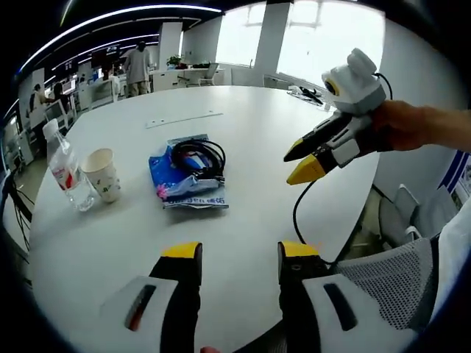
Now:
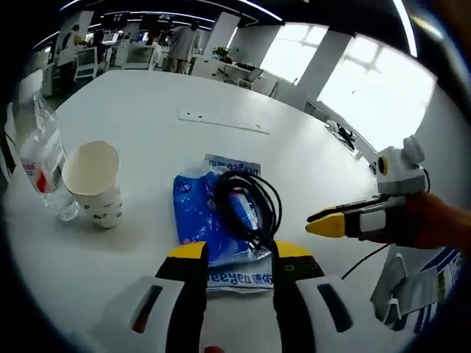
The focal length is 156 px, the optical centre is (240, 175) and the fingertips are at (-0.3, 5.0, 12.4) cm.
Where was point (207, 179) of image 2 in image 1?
[168, 152]
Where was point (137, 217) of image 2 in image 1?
[130, 189]
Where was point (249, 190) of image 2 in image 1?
[202, 152]
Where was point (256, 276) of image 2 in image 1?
[210, 199]
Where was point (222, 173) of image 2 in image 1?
[175, 144]
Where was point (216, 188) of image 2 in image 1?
[173, 153]
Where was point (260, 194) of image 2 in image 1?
[209, 151]
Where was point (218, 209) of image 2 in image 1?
[177, 166]
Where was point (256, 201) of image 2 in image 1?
[208, 158]
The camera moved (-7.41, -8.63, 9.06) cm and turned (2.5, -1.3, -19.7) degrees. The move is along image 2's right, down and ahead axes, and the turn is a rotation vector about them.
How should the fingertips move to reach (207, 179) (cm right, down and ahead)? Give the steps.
Same point in image 1: (168, 152)
Lens distortion: too large to triangulate
Depth ≈ 20.5 cm
Right of the camera = (x - centre x) * depth / focal length = (207 - 240) * 20.5 / 156 = -4.3 cm
Down from the camera = (y - centre y) * depth / focal length = (179 - 175) * 20.5 / 156 = 0.5 cm
Offset = (right, down, depth) - fingertips = (-4.3, 0.5, 20.5) - (-0.3, 5.0, 12.4) = (-4.0, -4.5, 8.1) cm
Between the fingers? no
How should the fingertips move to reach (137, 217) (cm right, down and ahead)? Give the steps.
Same point in image 1: (130, 189)
Lens distortion: too large to triangulate
Depth ≈ 15.7 cm
Right of the camera ≈ -12.6 cm
Down from the camera ≈ 5.2 cm
Offset = (right, down, depth) - fingertips = (-12.6, 5.2, 15.7) - (-0.3, 5.0, 12.4) = (-12.3, 0.2, 3.3) cm
Between the fingers? no
